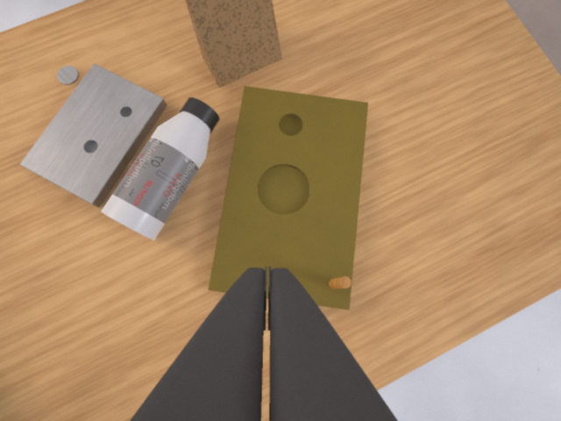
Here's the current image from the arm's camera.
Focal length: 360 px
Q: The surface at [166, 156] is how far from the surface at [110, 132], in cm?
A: 7.4 centimeters
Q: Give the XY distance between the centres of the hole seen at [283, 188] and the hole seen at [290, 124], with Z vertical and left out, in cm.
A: 5.7 centimeters
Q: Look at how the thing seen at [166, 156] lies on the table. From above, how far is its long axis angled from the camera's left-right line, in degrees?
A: 62 degrees
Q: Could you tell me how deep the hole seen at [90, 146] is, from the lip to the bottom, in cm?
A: 0.6 centimeters
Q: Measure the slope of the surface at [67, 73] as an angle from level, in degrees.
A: 0 degrees
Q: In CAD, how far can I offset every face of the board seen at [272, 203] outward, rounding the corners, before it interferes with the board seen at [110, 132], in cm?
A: 6.7 centimeters
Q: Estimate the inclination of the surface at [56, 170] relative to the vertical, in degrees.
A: 90 degrees
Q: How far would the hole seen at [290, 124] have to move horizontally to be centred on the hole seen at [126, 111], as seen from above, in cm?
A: 14.1 centimeters
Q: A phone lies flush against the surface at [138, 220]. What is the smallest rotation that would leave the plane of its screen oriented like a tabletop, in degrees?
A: 35 degrees
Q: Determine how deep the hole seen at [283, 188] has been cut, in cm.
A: 0.5 centimeters
